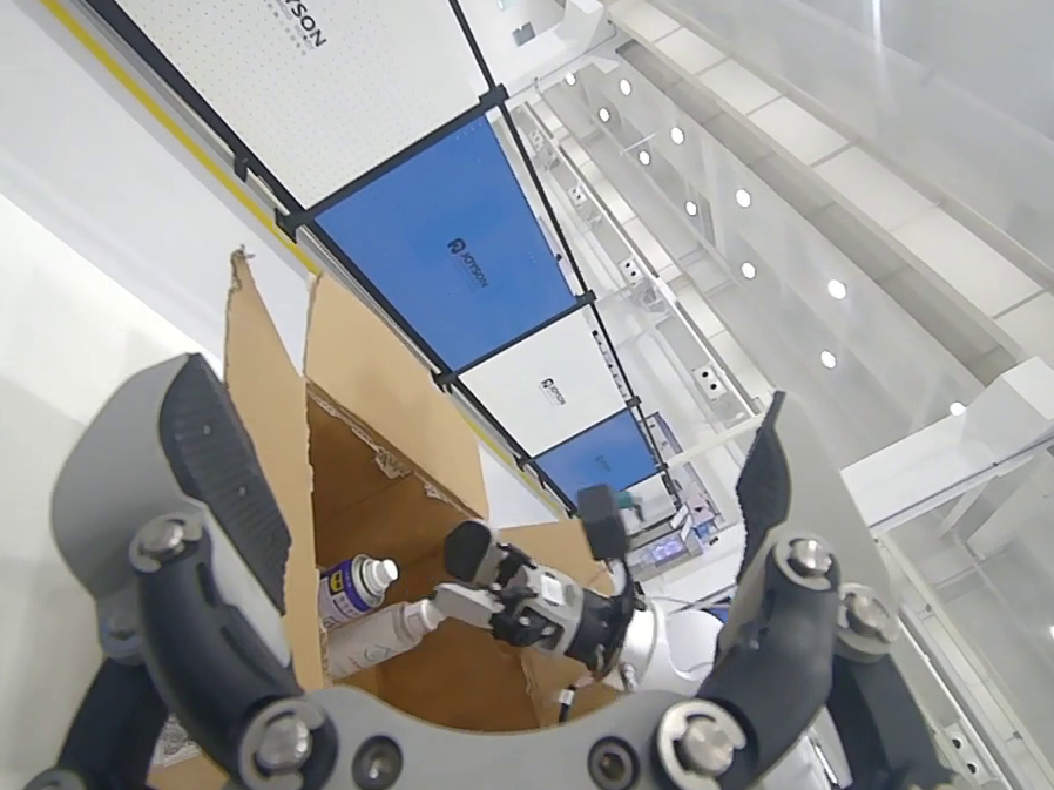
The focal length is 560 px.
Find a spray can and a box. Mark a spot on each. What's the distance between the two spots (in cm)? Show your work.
Spray can: at (356, 587), depth ≈ 43.9 cm
Box: at (366, 453), depth ≈ 46.7 cm
Difference across the image ≈ 10.2 cm
Depth difference = 46.7 − 43.9 = 2.8 cm
Total distance = √(difference across the image² + depth difference²) = √(10.2² + 2.8²) = 10.6 cm
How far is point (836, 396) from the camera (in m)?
6.137
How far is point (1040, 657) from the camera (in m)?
4.902
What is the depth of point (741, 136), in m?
6.175
